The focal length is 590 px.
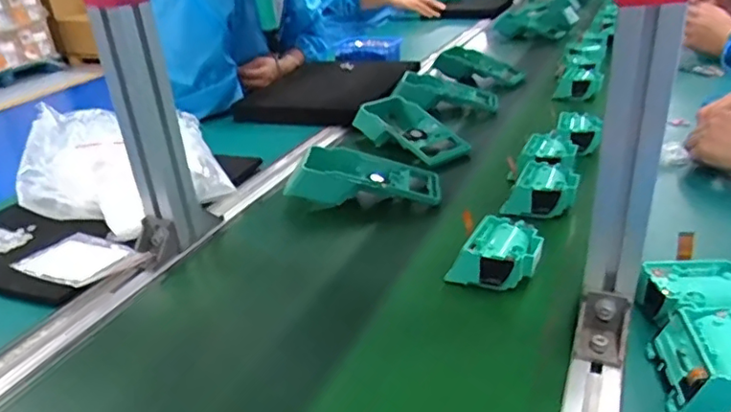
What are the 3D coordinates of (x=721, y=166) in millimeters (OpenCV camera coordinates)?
(427, -48, 682)

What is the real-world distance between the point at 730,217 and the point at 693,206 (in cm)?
4.7

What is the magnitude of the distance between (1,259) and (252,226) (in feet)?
0.85

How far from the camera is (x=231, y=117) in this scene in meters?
1.09

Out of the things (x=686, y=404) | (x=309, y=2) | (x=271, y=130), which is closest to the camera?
(x=686, y=404)

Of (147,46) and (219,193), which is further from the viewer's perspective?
(219,193)

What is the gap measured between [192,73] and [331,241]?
1.665 ft

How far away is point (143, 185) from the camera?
62.6cm

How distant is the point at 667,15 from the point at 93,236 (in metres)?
0.59

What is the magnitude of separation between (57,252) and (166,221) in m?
0.12

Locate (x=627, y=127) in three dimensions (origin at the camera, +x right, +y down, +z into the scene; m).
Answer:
(0.186, -0.055, 0.409)

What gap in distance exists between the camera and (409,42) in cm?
220.4

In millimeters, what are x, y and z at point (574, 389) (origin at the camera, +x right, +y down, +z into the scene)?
(154, 136, 421)

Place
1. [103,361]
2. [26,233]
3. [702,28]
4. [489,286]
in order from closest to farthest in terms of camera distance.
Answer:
[489,286]
[26,233]
[103,361]
[702,28]

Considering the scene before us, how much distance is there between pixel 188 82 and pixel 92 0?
510 mm

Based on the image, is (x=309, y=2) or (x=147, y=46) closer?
(x=147, y=46)

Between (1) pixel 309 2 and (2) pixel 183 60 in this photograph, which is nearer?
(2) pixel 183 60

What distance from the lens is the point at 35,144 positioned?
75.8 centimetres

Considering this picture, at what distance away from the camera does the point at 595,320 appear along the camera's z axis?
0.46 m

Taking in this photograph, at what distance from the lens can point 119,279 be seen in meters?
0.60

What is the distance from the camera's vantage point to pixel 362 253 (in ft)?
2.03

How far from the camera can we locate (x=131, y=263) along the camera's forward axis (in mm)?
611

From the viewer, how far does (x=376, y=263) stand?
60.0cm
